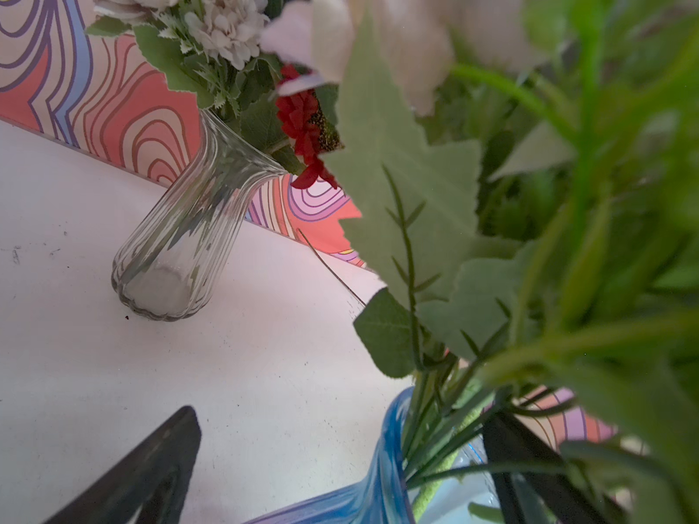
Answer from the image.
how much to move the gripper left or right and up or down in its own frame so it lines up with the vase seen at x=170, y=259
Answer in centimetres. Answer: 17 centimetres left, 4 centimetres down
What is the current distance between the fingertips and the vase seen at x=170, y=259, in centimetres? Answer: approx 26 centimetres
